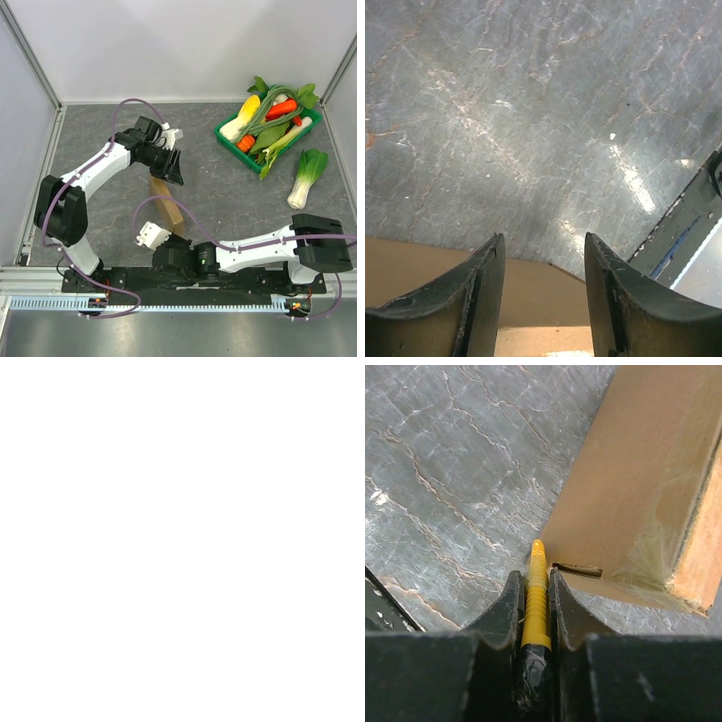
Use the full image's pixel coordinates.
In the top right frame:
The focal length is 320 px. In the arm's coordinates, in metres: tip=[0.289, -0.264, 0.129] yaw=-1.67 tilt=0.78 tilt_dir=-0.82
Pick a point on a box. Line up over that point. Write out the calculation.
Box: at (404, 266)
Spot straight below the gripper: (458, 183)
Gap right in the picture ≈ -0.052 m
Gap up in the picture ≈ -0.028 m
Picture right, in the arm's axes = (cos(yaw), sin(yaw)) = (cos(-1.67), sin(-1.67)) = (-0.099, -0.995)
Picture up, in the arm's axes = (-sin(yaw), cos(yaw)) = (0.995, -0.099)
Move = gap right * picture right + gap up * picture up = -0.052 * (-0.099, -0.995) + (-0.028) * (0.995, -0.099) = (-0.023, 0.055) m
Goal = tip + move = (0.289, -0.264) + (-0.023, 0.055) = (0.266, -0.209) m
Distance to move = sqrt((-0.023)^2 + 0.055^2) = 0.060 m
Already lined up (within 0.02 m)? 0.060 >= 0.02, so no
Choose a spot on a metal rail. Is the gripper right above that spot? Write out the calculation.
Metal rail: at (690, 221)
Spot straight below the gripper: (458, 183)
Gap right in the picture ≈ 0.324 m
Gap up in the picture ≈ -0.105 m
Picture right, in the arm's axes = (cos(yaw), sin(yaw)) = (cos(-1.67), sin(-1.67)) = (-0.099, -0.995)
Picture up, in the arm's axes = (-sin(yaw), cos(yaw)) = (0.995, -0.099)
Move = gap right * picture right + gap up * picture up = 0.324 * (-0.099, -0.995) + (-0.105) * (0.995, -0.099) = (-0.137, -0.312) m
Goal = tip + move = (0.289, -0.264) + (-0.137, -0.312) = (0.152, -0.576) m
Distance to move = sqrt((-0.137)^2 + (-0.312)^2) = 0.341 m
Lined up (within 0.02 m)? 0.341 >= 0.02, so no
